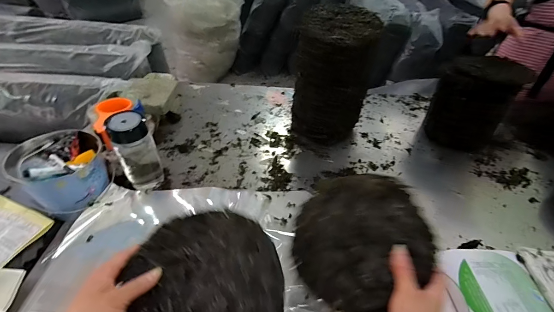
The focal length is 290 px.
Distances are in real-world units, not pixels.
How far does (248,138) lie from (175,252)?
481 mm

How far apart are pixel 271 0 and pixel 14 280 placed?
7.200 feet

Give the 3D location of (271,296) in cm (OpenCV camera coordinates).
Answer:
(-0.6, 17.6, 36.4)

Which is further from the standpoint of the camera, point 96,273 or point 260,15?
point 260,15

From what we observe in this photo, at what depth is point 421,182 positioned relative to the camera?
29.47 inches

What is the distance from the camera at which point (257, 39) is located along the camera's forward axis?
2373 millimetres

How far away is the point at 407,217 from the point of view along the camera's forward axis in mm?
410

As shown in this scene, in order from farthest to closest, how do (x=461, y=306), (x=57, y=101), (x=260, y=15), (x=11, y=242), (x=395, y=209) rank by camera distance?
(x=260, y=15), (x=57, y=101), (x=11, y=242), (x=461, y=306), (x=395, y=209)

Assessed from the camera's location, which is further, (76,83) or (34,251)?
(76,83)

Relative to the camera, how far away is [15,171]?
1.945 ft

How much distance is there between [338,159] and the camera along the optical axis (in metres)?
0.792

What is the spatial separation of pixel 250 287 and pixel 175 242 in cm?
12.0

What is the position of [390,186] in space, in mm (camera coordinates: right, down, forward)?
(178, 48, 440)

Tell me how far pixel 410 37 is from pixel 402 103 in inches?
30.79

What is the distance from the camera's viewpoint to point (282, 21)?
7.349ft

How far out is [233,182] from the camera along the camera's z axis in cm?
71.9

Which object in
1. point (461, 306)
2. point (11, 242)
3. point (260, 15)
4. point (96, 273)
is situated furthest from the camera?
point (260, 15)

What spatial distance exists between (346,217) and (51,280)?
1.771 feet

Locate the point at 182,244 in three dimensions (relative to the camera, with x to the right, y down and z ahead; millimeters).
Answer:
(-127, 121, 401)

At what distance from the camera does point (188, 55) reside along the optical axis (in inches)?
88.80

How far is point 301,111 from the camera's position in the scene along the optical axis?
2.662 feet

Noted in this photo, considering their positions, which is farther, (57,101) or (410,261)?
(57,101)

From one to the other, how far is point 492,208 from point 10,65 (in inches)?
55.63
